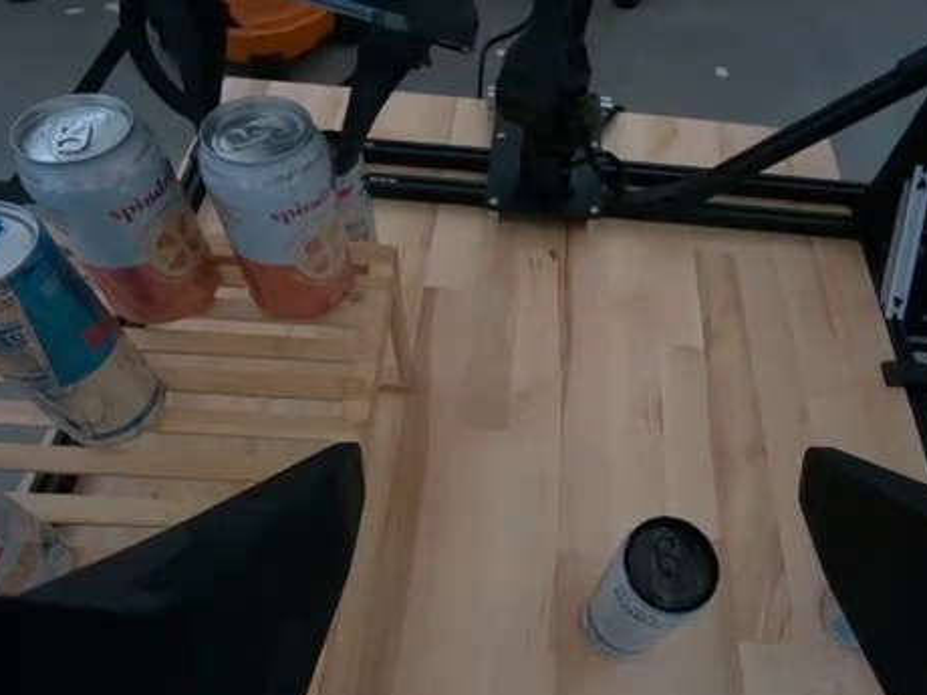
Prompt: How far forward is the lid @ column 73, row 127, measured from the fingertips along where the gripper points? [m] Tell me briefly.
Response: About 0.24 meters.

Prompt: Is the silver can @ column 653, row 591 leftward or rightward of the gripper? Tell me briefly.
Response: The answer is right.

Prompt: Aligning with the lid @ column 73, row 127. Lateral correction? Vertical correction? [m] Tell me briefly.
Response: 0.24 meters to the left and 0.06 meters up should do it.

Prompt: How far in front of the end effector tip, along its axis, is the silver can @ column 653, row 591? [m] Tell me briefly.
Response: About 0.19 meters, forward only.

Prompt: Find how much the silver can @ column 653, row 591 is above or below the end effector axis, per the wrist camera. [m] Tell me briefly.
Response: It's 0.18 meters down.

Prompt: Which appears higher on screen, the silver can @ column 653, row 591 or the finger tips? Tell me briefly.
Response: In the frame, the finger tips appear higher than the silver can @ column 653, row 591.

